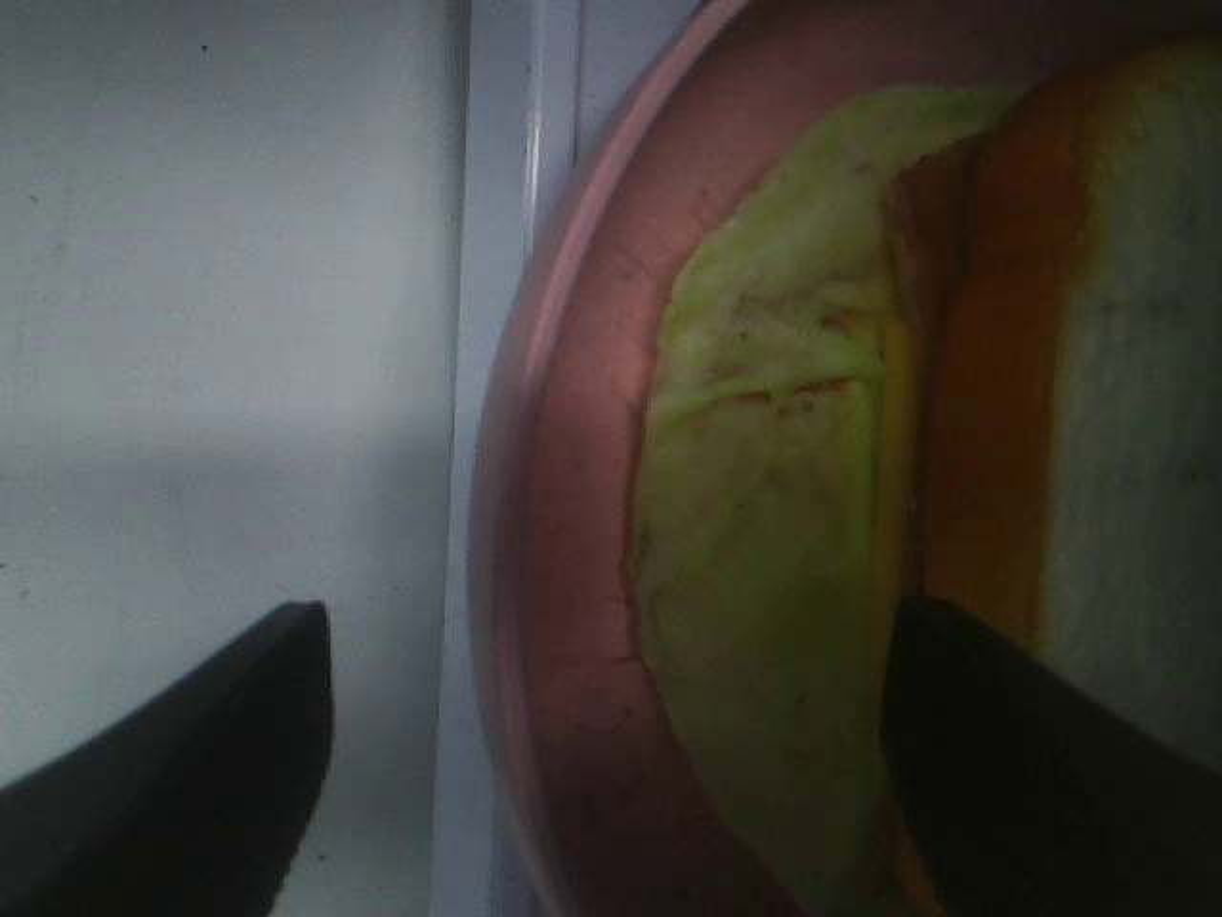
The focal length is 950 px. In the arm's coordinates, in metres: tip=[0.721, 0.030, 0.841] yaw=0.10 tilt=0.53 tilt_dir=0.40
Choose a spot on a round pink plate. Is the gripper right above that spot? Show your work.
Round pink plate: at (575, 633)
Spot straight below the gripper: (383, 487)
Gap right in the picture ~ 0.011 m
Gap up in the picture ~ -0.009 m
Picture right, in the arm's axes = (cos(yaw), sin(yaw)) = (cos(0.10), sin(0.10)) = (0.995, 0.100)
Picture up, in the arm's axes = (-sin(yaw), cos(yaw)) = (-0.100, 0.995)
Move = gap right * picture right + gap up * picture up = 0.011 * (0.995, 0.100) + (-0.009) * (-0.100, 0.995) = (0.012, -0.008) m
Target = tip + move = (0.721, 0.030) + (0.012, -0.008) = (0.733, 0.022) m
Distance to move = sqrt(0.012**2 + (-0.008)**2) = 0.014 m
Lined up (within 0.02 m)? 0.014 < 0.02, so yes
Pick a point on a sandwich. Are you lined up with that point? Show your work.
Sandwich: at (802, 461)
Spot straight below the gripper: (383, 487)
Gap right in the picture ~ 0.052 m
Gap up in the picture ~ 0.015 m
Picture right, in the arm's axes = (cos(yaw), sin(yaw)) = (cos(0.10), sin(0.10)) = (0.995, 0.100)
Picture up, in the arm's axes = (-sin(yaw), cos(yaw)) = (-0.100, 0.995)
Move = gap right * picture right + gap up * picture up = 0.052 * (0.995, 0.100) + 0.015 * (-0.100, 0.995) = (0.050, 0.020) m
Target = tip + move = (0.721, 0.030) + (0.050, 0.020) = (0.771, 0.050) m
Distance to move = sqrt(0.050**2 + 0.020**2) = 0.054 m
Lined up (within 0.02 m)? 0.054 >= 0.02, so no
